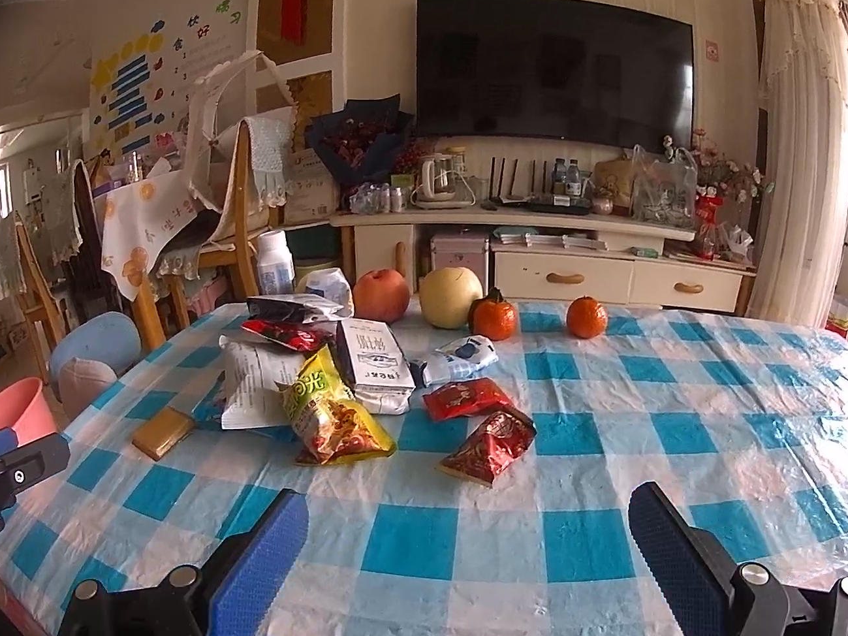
1. Give me the width of the crumpled red foil snack wrapper at x=487, y=445, please.
A. 36 millimetres B. 20 millimetres
A
2. longest dimension the crumpled red foil snack wrapper at x=487, y=445
A. 66 millimetres B. 95 millimetres
A
3. Seen from the camera, which is farther off, the crumpled red foil snack wrapper at x=487, y=445 or the blue-and-white checked plastic tablecloth at x=577, y=539?
A. the blue-and-white checked plastic tablecloth B. the crumpled red foil snack wrapper
B
4. quick check: the yellow-and-red crisp packet at x=333, y=419 or the fruit at x=450, y=297 closer to cam?
A. the fruit B. the yellow-and-red crisp packet
B
